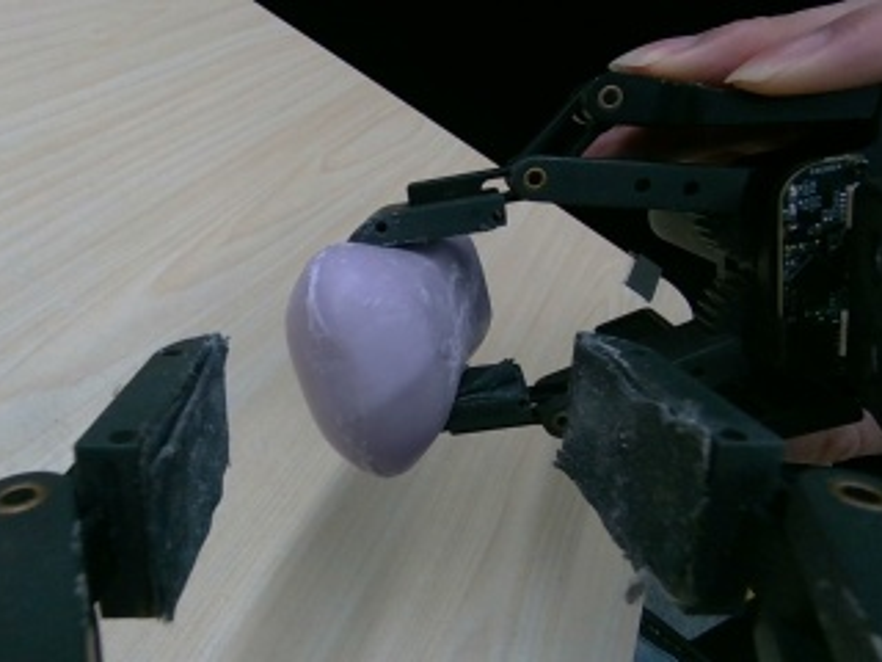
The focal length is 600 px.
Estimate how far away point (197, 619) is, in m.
0.197
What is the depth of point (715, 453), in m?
0.065
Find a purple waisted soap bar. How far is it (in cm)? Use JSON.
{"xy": [387, 321], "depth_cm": 12.4}
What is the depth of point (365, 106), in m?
0.428
